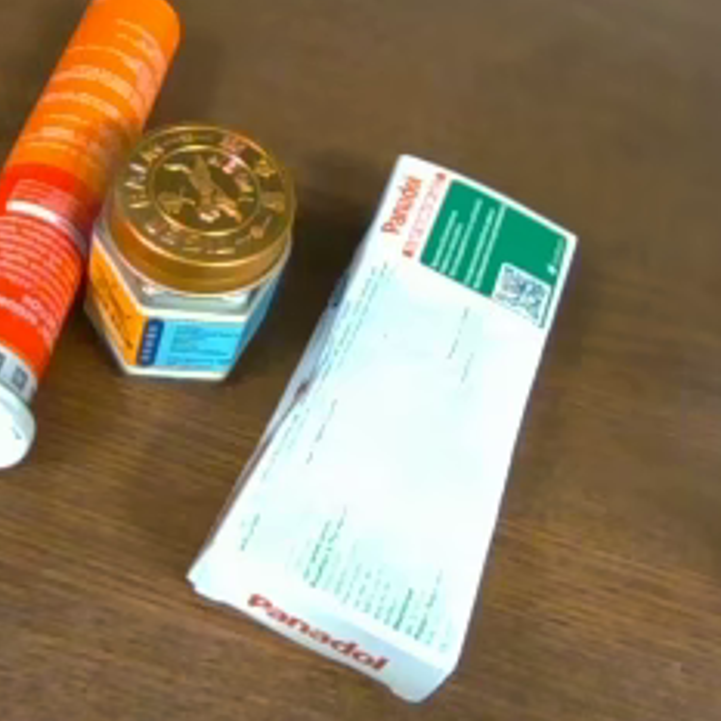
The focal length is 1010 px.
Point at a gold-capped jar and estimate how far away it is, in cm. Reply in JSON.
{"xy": [193, 242], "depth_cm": 20.4}
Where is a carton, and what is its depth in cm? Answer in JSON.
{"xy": [341, 555], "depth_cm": 19.5}
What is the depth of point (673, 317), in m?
0.289
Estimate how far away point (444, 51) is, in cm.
34.0
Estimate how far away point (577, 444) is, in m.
0.255
